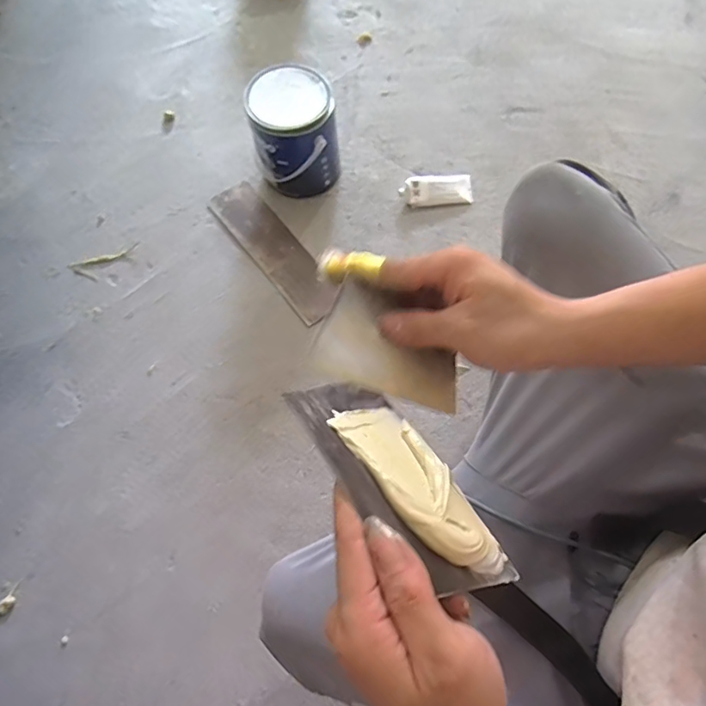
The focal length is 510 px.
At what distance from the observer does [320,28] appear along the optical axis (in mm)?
1152

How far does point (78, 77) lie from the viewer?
45.26 inches

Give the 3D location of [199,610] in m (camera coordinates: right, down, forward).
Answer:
(-0.219, 0.374, 0.724)

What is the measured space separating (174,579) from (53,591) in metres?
0.17

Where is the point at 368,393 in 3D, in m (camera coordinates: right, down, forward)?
(0.011, 0.026, 0.314)

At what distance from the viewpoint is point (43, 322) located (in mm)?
940

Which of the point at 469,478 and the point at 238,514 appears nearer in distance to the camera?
the point at 469,478

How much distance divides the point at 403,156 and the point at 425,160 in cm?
4.3

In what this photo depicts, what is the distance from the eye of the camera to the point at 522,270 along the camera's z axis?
48.0 centimetres

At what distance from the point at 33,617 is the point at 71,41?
3.664ft

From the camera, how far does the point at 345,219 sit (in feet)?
3.23

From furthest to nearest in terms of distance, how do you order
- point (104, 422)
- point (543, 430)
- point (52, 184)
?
point (52, 184), point (104, 422), point (543, 430)

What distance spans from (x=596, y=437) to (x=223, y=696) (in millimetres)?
610

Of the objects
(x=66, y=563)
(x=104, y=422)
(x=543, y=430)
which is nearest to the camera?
(x=543, y=430)

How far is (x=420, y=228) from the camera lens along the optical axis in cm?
97.4

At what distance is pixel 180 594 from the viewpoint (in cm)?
73.9

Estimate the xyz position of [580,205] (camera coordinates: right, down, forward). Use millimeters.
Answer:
(202, -128, 443)

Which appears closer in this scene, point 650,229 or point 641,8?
point 650,229

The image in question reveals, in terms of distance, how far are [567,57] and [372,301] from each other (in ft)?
3.53

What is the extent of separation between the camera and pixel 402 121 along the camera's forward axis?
1.06 metres

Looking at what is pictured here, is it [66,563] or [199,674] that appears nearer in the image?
[199,674]

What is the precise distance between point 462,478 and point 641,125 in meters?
0.95

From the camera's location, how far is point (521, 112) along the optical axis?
105.7 cm
